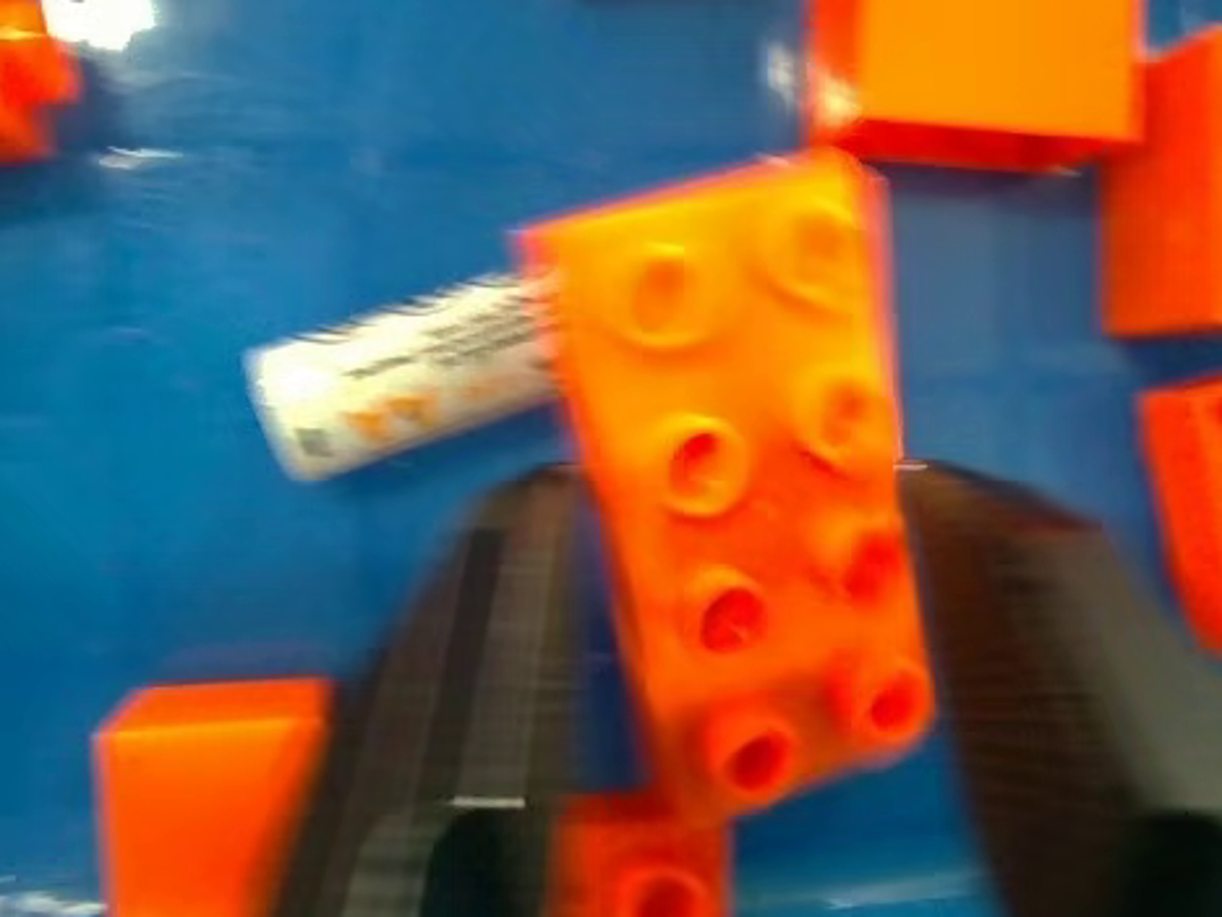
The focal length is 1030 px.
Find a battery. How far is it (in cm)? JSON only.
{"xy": [408, 374], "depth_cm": 11.6}
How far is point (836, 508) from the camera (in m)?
0.100
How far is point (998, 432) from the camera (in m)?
0.137
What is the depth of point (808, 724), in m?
0.102
